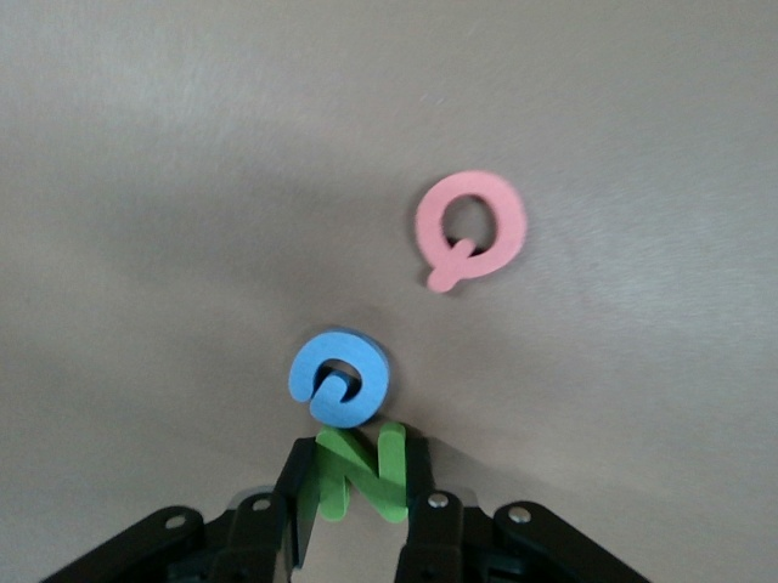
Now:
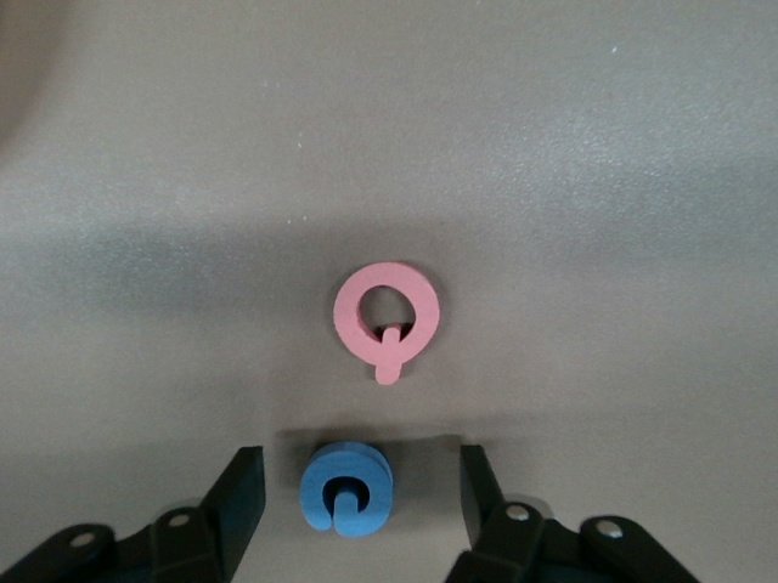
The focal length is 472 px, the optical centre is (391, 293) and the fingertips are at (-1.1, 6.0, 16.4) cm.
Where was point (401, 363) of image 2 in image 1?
[459, 278]
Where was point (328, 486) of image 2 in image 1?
[325, 364]
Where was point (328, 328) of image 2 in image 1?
[409, 213]
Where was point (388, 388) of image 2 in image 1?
[434, 295]
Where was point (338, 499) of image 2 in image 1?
[328, 381]
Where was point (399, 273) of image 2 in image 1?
[503, 192]
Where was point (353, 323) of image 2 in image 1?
[434, 218]
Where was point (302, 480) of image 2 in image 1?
[305, 346]
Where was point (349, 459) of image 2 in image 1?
[357, 347]
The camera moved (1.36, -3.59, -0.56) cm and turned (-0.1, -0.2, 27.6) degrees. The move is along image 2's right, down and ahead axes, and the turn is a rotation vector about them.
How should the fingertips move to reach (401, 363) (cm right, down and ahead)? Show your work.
Same point in image 1: (459, 278)
Lens distortion: small
Without the rotation = (459, 278) rotated by (0.1, 0.2, -27.6) degrees = (446, 247)
Shift in y = 247 - 363 = -116 px
Pixels from centre = 247 - 293 = -46 px
Depth = (focal length * move down - pixels from centre * move ahead) / shift = (472 * (-3.59) - (-46) * (-0.56)) / (-116) = (-1694.48 - 25.76) / (-116) = -1720.24 / (-116) = 14.8 cm
Right of the camera = (x - centre x) * depth / focal length = (401 - 391) * 14.8 / 472 = 0.3 cm
Down from the camera = (y - centre y) * depth / focal length = (363 - 293) * 14.8 / 472 = 2.2 cm
From the fingertips = (right, down, depth) - fingertips = (0.3, 2.2, 14.8) - (-1.1, 6.0, 16.4) = (1.4, -3.8, -1.6) cm
Between the fingers? no
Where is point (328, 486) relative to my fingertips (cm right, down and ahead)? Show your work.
Same point in image 1: (325, 364)
Lens distortion: small
Without the rotation = (325, 364) rotated by (0.1, 0.2, -27.6) degrees = (367, 385)
Shift in y = 385 - 486 = -101 px
Pixels from centre = 385 - 293 = 92 px
Depth = (focal length * move down - pixels from centre * move ahead) / shift = (472 * (-3.59) - 92 * (-0.56)) / (-101) = (-1694.48 - (-51.52)) / (-101) = -1642.96 / (-101) = 16.3 cm
Right of the camera = (x - centre x) * depth / focal length = (328 - 391) * 16.3 / 472 = -2.2 cm
Down from the camera = (y - centre y) * depth / focal length = (486 - 293) * 16.3 / 472 = 6.7 cm
From the fingertips = (right, down, depth) - fingertips = (-2.2, 6.7, 16.3) - (-1.1, 6.0, 16.4) = (-1.1, 0.7, -0.1) cm
Between the fingers? yes
